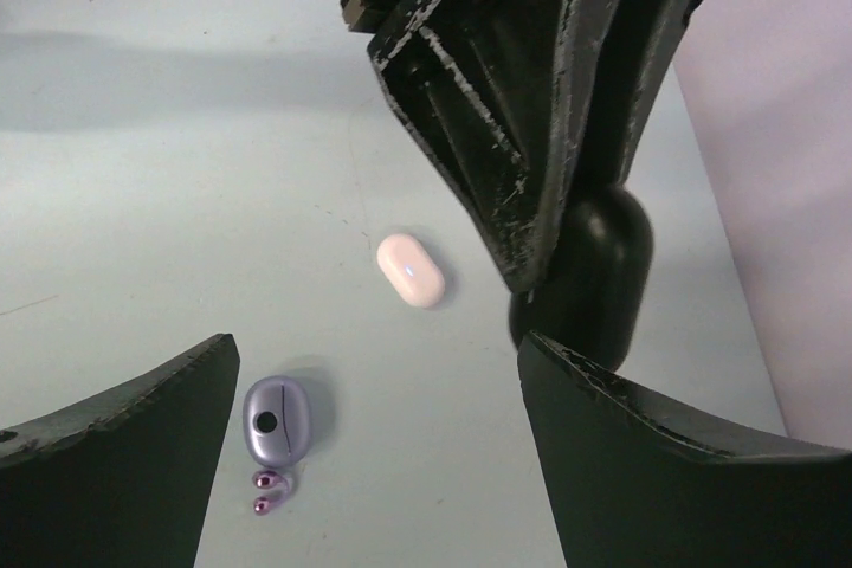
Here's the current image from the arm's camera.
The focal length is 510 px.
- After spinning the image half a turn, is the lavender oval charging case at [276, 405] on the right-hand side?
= yes
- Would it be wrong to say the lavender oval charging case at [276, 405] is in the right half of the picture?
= yes
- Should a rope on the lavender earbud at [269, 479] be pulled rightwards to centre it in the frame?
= yes
